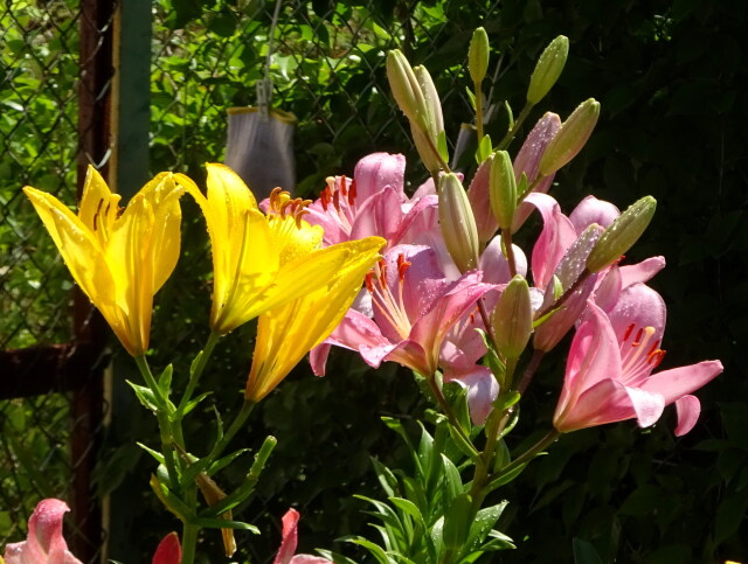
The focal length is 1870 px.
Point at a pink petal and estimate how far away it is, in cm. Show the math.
Pixel: (589, 360)
Opposite edges: (559, 415), (607, 318)
Apparent size = sqrt((607 - 559)**2 + (415 - 318)**2) = 108 px
Actual size ~ 6.4 cm
Depth = focal length * actual size / apparent size = 1870 * 6.4 / 108 = 110.8 cm
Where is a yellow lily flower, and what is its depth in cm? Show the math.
Pixel: (260, 250)
Opposite edges: (208, 164), (290, 300)
Apparent size = sqrt((290 - 208)**2 + (300 - 164)**2) = 159 px
Actual size ~ 8.9 cm
Depth = focal length * actual size / apparent size = 1870 * 8.9 / 159 = 104.7 cm
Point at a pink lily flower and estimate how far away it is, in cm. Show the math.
Pixel: (406, 311)
Opposite edges: (317, 374), (478, 271)
Apparent size = sqrt((478 - 317)**2 + (374 - 271)**2) = 191 px
Actual size ~ 11.7 cm
Depth = focal length * actual size / apparent size = 1870 * 11.7 / 191 = 114.5 cm
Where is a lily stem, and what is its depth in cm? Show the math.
Pixel: (161, 420)
Opposite edges: (144, 356), (178, 487)
Apparent size = sqrt((178 - 144)**2 + (487 - 356)**2) = 135 px
Actual size ~ 7.4 cm
Depth = focal length * actual size / apparent size = 1870 * 7.4 / 135 = 102.5 cm
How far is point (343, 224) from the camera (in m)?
1.273
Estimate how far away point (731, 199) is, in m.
2.330
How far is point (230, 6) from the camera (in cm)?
283.3
